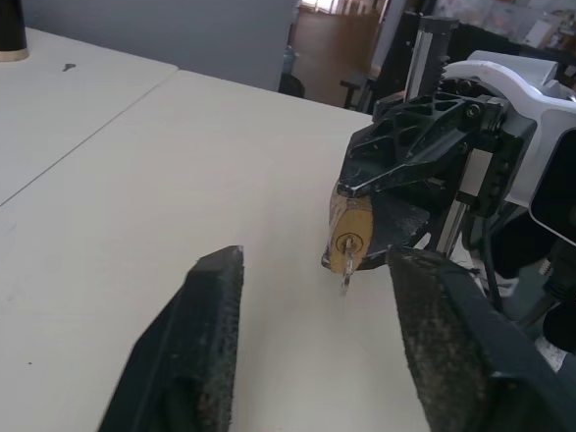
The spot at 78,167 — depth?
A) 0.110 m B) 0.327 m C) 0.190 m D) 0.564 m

B) 0.327 m

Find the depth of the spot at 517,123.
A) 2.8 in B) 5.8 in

B) 5.8 in

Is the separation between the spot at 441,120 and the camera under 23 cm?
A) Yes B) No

A) Yes

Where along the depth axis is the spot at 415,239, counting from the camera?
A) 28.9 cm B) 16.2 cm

B) 16.2 cm

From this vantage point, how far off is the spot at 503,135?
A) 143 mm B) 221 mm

A) 143 mm

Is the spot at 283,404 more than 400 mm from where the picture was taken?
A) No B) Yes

A) No

